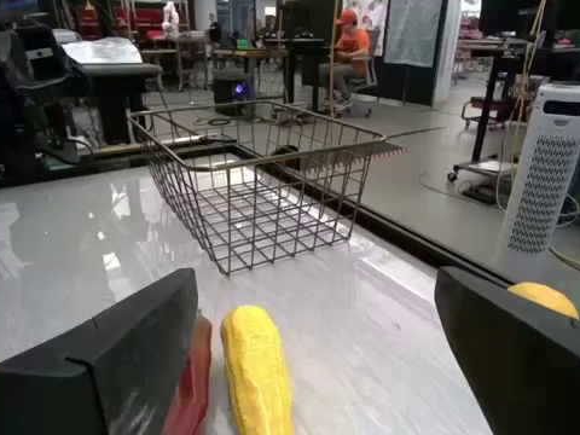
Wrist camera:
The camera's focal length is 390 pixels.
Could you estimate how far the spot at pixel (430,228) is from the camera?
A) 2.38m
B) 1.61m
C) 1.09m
A
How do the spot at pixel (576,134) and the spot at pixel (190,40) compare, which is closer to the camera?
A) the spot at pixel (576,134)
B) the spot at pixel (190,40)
A
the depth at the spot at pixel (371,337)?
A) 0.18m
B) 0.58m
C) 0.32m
C
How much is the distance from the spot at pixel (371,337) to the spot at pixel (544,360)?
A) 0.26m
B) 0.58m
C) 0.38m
A
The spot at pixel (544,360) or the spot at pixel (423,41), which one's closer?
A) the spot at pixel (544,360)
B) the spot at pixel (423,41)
A
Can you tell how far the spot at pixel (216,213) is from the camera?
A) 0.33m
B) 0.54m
B
